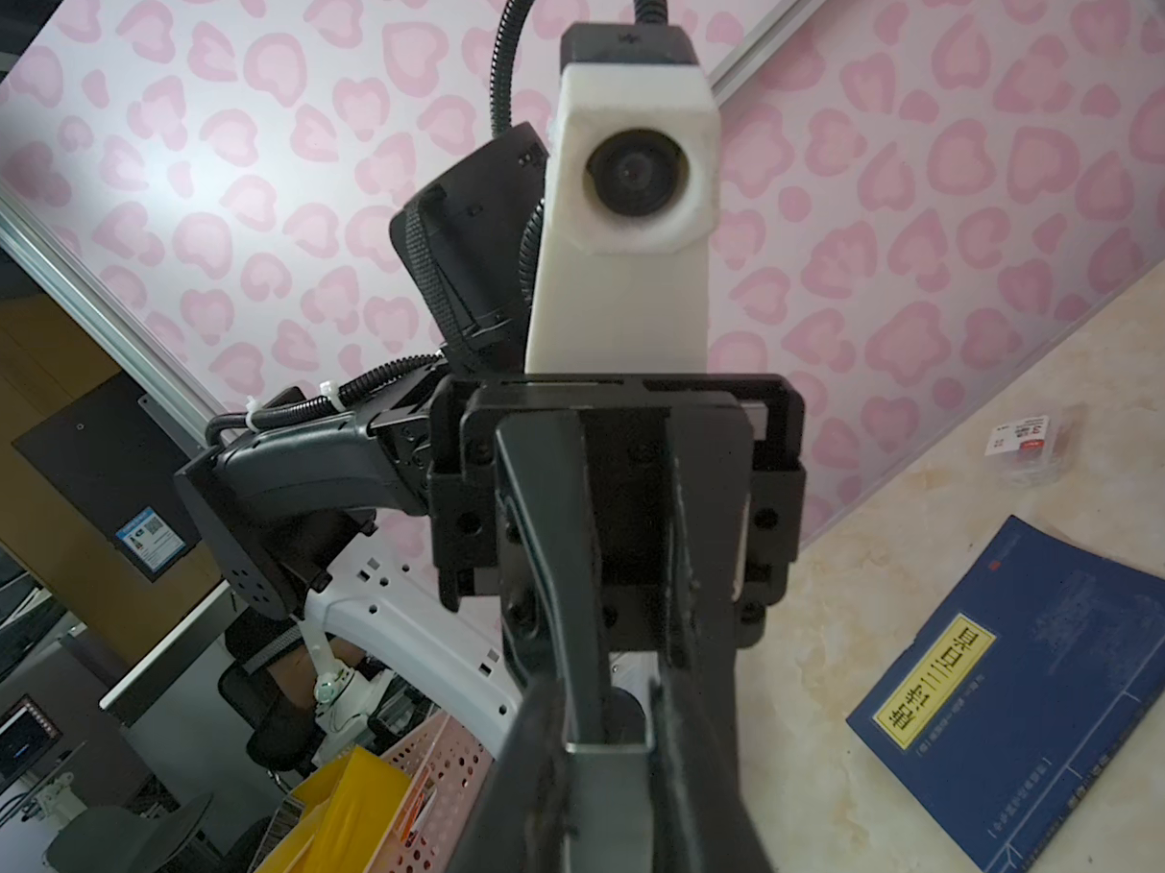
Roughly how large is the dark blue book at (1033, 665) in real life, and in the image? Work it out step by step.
True size ≈ 18.2 cm
Edges: (926, 808), (1113, 561)
Apparent size = sqrt((1113 - 926)^2 + (808 - 561)^2) = 310 px
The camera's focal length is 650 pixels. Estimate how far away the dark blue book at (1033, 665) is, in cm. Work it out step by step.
Depth = focal length * true size / apparent size = 650 * 18.2 / 310 = 38.2 cm
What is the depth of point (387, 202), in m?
0.715
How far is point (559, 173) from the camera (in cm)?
12.9
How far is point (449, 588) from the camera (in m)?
0.183
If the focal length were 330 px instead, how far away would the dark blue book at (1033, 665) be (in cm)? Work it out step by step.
Depth = focal length * true size / apparent size = 330 * 18.2 / 310 = 19.4 cm
